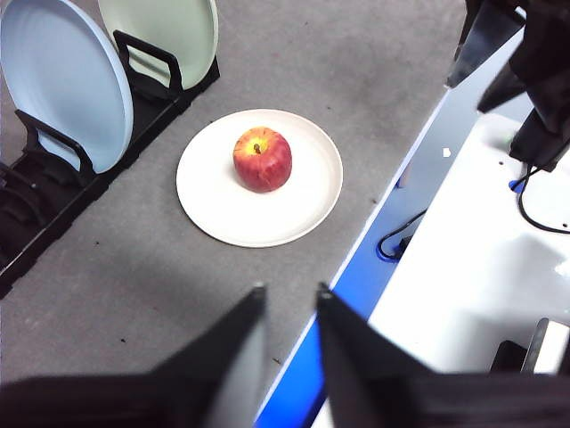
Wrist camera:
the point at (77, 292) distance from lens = 44.3 cm.
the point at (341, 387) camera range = 8.8 cm.
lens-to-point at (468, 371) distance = 40.4 cm.
